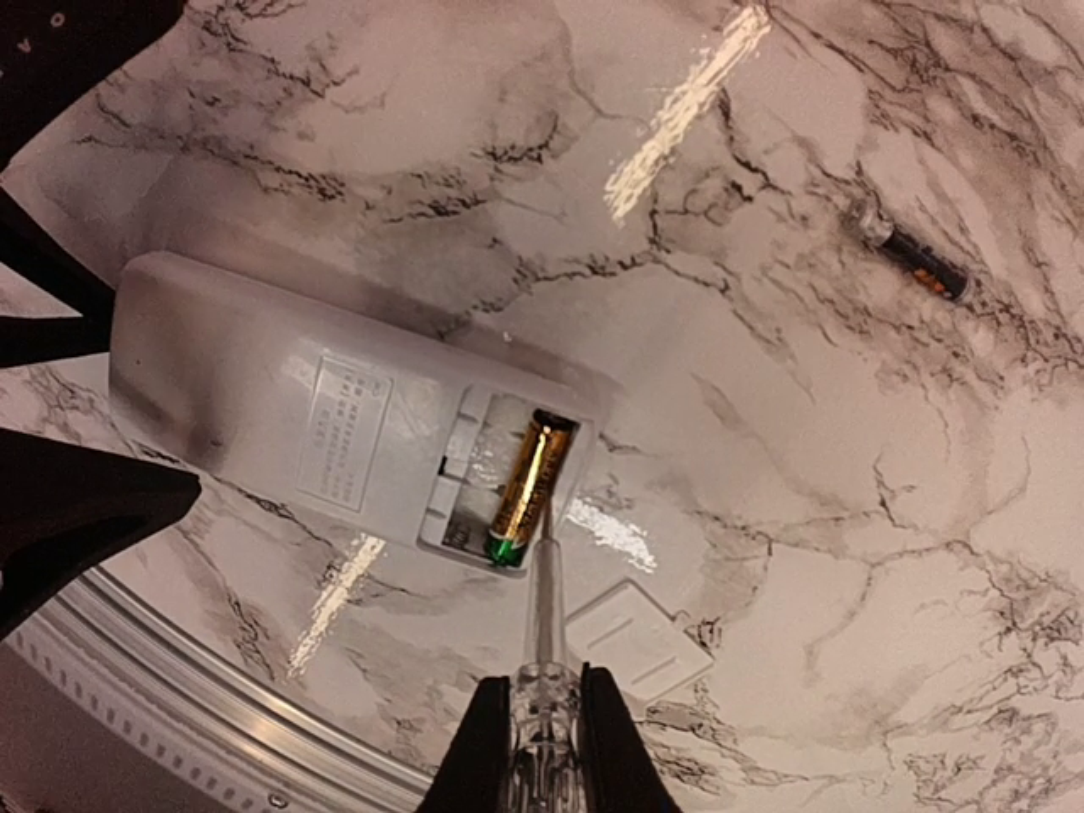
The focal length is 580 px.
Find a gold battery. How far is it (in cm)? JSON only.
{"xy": [547, 441], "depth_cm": 13.8}
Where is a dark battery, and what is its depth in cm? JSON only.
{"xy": [878, 232], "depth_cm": 11.9}
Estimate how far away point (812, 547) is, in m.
0.159
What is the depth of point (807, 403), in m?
0.145
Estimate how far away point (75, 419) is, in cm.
16.3
